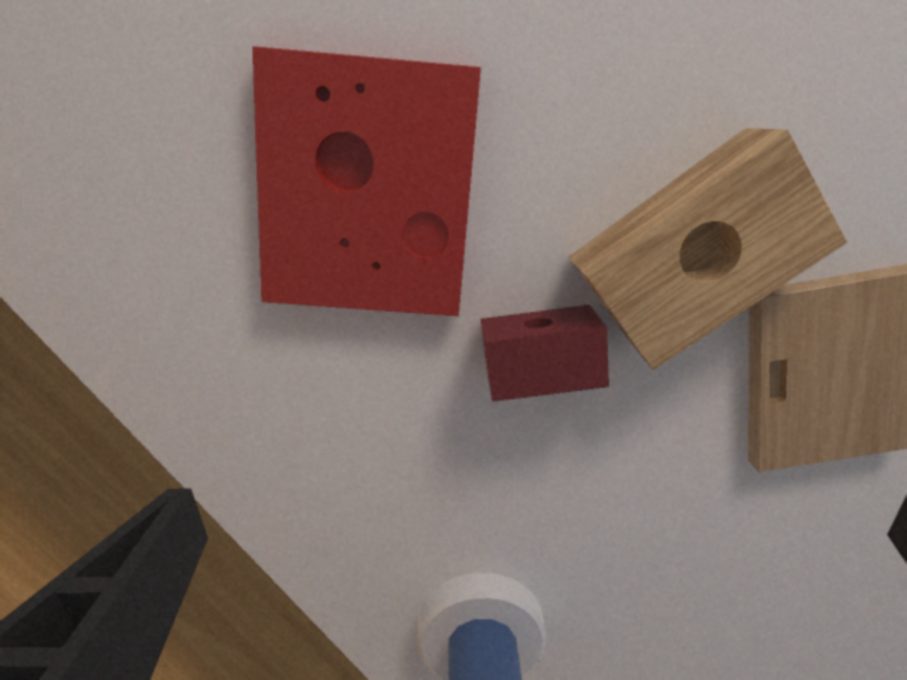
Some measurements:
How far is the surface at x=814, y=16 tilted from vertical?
90°
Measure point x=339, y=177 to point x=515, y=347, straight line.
13 centimetres
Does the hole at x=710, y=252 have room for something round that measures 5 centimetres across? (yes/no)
no
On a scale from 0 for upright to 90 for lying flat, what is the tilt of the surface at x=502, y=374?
90°
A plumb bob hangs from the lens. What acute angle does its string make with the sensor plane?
69°
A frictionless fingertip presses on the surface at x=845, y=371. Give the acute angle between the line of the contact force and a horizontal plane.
90°
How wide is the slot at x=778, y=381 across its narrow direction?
1 centimetre
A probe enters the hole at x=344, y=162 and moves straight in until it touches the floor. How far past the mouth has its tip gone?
1 centimetre
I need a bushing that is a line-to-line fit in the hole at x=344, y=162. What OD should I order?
3 centimetres
